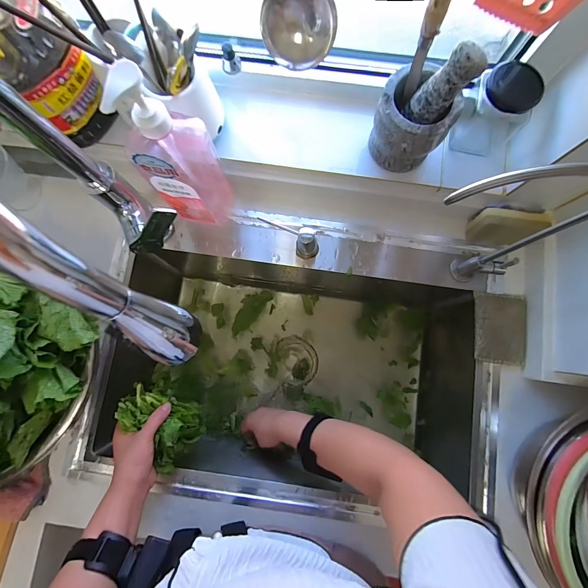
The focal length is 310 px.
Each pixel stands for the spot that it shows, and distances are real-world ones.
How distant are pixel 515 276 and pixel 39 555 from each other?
92.1 centimetres

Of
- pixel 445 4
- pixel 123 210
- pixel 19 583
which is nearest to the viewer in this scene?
pixel 445 4

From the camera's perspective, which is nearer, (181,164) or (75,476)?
(181,164)

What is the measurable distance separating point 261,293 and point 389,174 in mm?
362

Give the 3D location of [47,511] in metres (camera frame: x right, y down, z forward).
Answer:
(-0.389, 0.342, 0.492)

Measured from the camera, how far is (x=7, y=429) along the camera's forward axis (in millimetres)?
375

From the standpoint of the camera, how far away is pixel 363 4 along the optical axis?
539 mm

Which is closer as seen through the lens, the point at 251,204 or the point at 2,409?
the point at 2,409

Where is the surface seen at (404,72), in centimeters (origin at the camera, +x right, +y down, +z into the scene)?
(14.7, -29.5, 41.6)

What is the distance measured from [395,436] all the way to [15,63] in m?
0.846

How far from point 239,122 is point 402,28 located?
31.6 centimetres

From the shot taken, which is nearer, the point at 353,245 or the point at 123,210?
the point at 123,210

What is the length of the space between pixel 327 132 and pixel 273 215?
22.0 centimetres

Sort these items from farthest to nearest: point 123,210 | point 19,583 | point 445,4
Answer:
1. point 19,583
2. point 123,210
3. point 445,4

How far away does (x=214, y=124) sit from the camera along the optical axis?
1.562 ft

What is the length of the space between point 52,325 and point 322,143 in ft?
1.851

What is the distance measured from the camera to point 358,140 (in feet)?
2.054

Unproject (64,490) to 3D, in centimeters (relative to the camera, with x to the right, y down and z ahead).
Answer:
(-36.9, 31.6, 50.1)

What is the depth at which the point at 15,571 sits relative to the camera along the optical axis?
0.477m

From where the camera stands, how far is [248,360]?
0.689 m

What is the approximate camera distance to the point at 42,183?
578 mm

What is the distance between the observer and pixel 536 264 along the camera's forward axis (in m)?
0.528

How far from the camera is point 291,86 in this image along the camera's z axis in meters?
0.563
